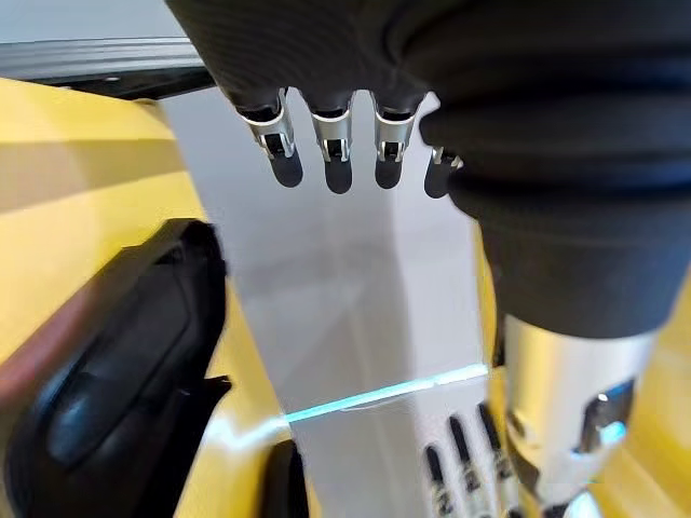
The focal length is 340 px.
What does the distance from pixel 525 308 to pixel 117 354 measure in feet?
0.852

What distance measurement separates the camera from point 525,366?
0.065 m

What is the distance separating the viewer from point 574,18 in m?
0.041

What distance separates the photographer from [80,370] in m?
0.193

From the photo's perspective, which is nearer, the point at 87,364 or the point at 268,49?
the point at 268,49

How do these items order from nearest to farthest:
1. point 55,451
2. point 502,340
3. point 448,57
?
point 448,57, point 502,340, point 55,451

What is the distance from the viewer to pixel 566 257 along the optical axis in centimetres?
5.1

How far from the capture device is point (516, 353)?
0.215 ft

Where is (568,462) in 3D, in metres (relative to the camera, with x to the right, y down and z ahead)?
(0.048, 0.041, 0.076)

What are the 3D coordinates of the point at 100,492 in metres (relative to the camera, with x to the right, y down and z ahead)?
(-0.146, 0.124, 0.194)

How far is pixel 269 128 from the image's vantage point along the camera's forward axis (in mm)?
139

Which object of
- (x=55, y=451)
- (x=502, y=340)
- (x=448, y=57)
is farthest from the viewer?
(x=55, y=451)

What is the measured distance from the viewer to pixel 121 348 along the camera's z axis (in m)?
0.234

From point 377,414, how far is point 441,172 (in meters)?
0.806

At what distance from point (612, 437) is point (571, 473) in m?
0.018

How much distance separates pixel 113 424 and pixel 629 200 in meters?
0.278

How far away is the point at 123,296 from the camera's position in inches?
9.05

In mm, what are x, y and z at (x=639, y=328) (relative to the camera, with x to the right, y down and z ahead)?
(44, 8, 53)

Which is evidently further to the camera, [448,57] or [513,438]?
[513,438]

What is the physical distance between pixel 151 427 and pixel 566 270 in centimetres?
29.2

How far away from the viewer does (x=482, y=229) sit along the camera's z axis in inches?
2.51

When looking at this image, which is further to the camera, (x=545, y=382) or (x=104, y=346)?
(x=104, y=346)

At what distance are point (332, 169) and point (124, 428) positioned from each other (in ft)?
0.713
